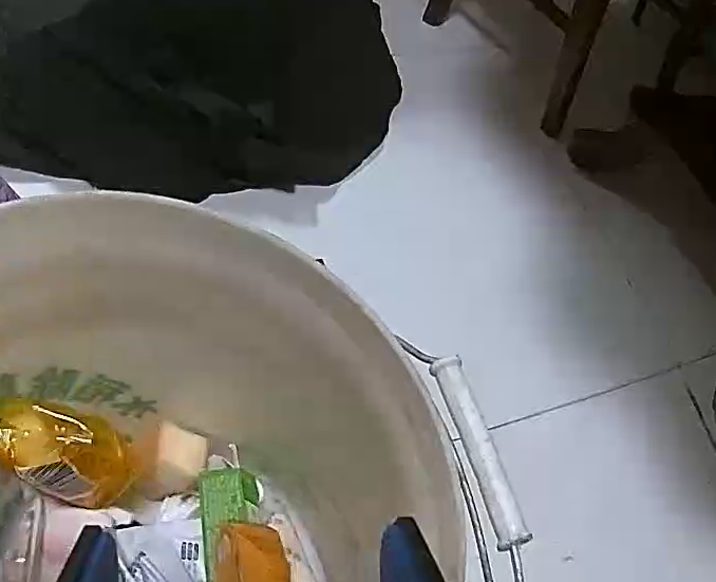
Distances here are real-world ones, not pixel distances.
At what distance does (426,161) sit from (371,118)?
0.12m

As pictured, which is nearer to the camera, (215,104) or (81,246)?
(81,246)

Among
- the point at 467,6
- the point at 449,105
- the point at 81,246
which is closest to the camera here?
the point at 81,246

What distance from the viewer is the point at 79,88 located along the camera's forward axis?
2.890 ft

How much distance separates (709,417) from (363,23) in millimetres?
855

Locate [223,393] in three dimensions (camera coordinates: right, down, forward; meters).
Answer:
(-0.064, 0.049, 0.304)

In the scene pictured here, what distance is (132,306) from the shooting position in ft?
0.87

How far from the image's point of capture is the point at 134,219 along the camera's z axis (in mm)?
221

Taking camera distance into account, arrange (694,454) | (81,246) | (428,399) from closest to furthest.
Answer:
(428,399) → (81,246) → (694,454)

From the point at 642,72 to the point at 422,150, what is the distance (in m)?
0.65

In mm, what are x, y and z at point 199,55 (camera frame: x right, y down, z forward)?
(-227, -363, 919)

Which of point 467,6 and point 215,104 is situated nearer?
point 215,104

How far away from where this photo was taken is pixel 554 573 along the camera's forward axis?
706mm

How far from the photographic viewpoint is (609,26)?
1445mm

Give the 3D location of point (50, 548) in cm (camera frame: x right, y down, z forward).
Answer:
(-16.0, 13.4, 29.3)

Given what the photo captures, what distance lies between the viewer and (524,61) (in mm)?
1296

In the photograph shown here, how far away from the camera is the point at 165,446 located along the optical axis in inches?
13.29

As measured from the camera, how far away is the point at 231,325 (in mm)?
254

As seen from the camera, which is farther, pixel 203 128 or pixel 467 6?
pixel 467 6

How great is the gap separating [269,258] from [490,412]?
661 mm

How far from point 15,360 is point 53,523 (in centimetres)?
9.6

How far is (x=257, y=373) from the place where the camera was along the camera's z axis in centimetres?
27.1

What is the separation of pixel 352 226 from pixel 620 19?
1.06 m
